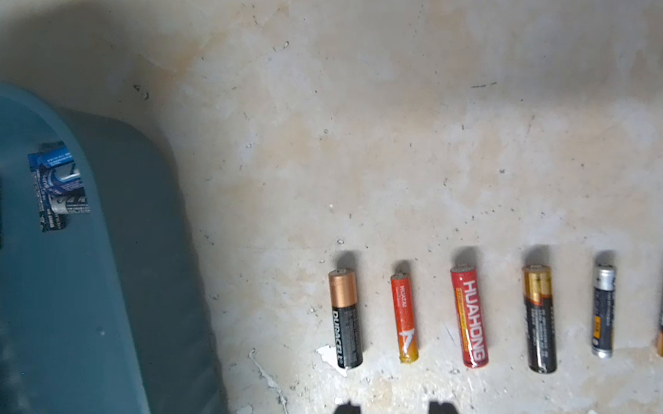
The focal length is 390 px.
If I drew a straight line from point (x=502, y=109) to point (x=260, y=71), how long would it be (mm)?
About 128 mm.
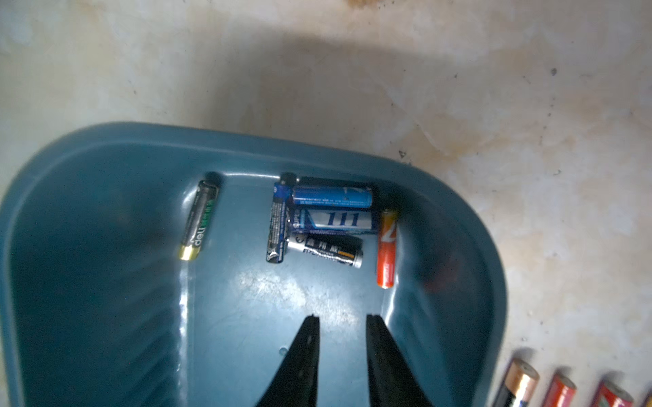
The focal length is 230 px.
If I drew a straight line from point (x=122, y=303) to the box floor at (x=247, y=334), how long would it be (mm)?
About 68 mm.
